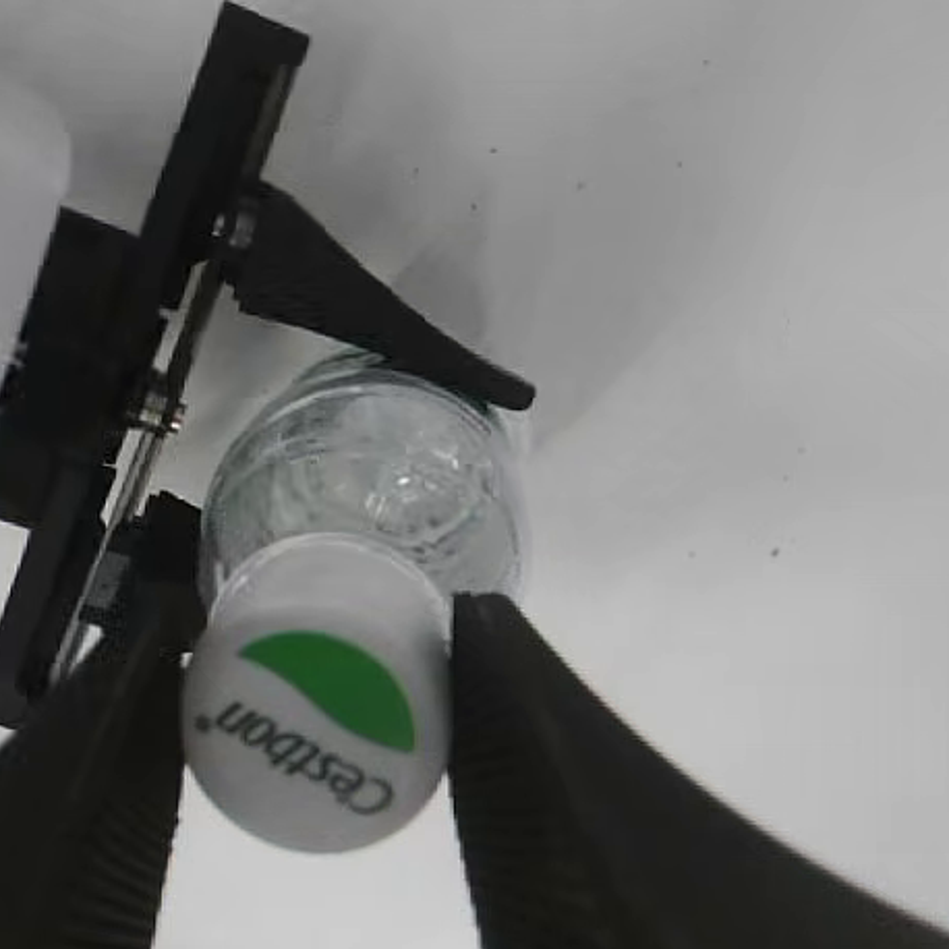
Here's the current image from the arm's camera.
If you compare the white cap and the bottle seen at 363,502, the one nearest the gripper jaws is the white cap.
